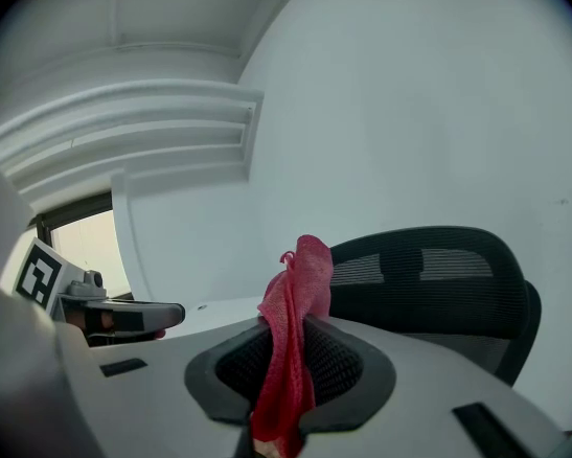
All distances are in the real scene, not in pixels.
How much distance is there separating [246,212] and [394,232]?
1.17 m

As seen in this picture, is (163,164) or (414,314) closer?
(414,314)

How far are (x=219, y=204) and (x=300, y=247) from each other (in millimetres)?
1182

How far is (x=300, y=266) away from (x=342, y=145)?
59.5 cm

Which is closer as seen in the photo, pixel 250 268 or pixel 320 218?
pixel 320 218

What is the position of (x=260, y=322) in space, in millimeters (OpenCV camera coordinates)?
(-16, 58, 89)

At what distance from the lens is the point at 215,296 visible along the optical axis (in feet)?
3.42

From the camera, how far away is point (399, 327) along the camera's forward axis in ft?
0.66

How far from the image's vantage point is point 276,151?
2.958ft

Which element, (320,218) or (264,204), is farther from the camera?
(264,204)

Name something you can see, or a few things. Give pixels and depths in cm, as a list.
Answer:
- red cloth (293, 359): 8.6 cm

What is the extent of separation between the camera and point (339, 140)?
21.99 inches

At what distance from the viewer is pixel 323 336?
0.08 metres

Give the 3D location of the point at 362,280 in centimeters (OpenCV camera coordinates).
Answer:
(12.2, 8.3, 22.9)

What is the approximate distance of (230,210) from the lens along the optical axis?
1.20 m

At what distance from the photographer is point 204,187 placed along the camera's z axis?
113.0 cm

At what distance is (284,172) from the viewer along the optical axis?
87.9 centimetres

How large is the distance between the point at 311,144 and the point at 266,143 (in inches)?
16.45
